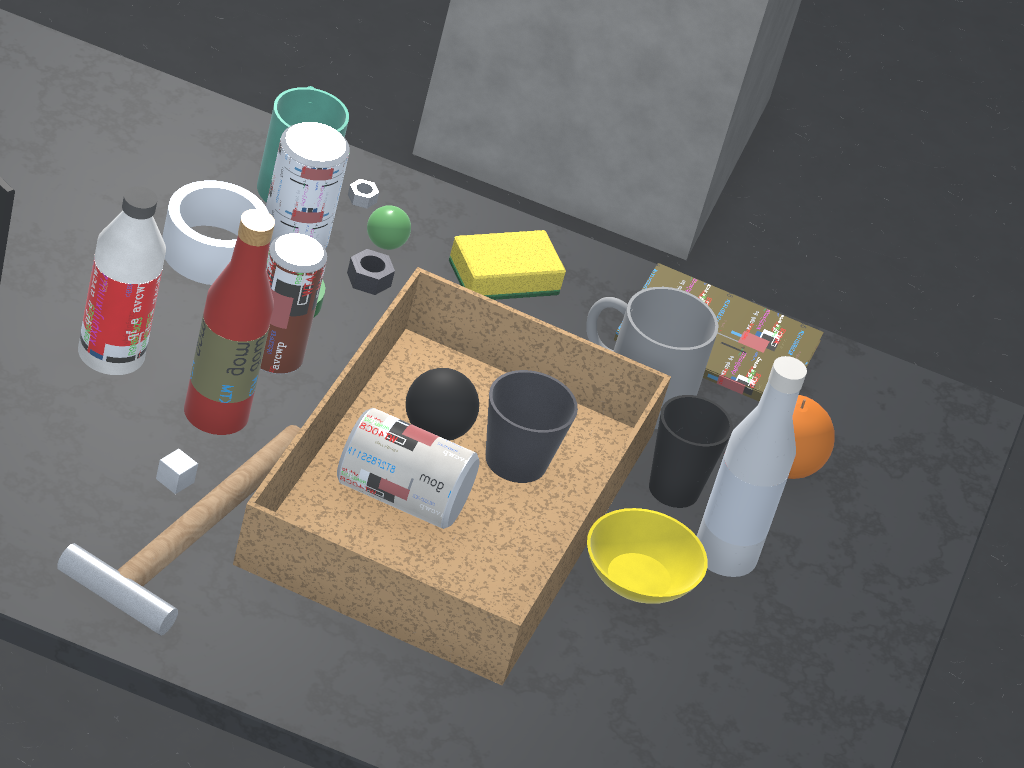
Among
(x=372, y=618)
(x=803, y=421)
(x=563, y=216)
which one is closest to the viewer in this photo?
(x=372, y=618)

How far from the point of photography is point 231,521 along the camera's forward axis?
3.361 meters

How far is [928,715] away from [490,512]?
1.057m

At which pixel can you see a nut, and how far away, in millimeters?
(370, 271), 3652 millimeters

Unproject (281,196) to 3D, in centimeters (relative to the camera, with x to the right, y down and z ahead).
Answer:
(-21.8, -17.8, 359.9)

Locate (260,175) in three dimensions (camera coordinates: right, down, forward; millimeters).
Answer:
(-245, -203, 3697)

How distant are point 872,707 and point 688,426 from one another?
1.062ft

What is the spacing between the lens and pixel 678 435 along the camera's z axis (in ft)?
11.491

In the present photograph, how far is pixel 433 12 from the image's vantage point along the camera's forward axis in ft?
16.829

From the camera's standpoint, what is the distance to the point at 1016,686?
173.16 inches

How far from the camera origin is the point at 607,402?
11.665 feet

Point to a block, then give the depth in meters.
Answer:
(177, 471), 3.358 meters

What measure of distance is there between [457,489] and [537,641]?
15.3 cm

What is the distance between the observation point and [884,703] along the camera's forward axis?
11.040 ft

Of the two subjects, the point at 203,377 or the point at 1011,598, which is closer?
the point at 203,377

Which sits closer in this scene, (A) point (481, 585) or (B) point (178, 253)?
(A) point (481, 585)

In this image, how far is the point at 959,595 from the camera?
14.739 ft

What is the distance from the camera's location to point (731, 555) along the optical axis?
11.239 ft

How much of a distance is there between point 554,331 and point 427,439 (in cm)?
21.3
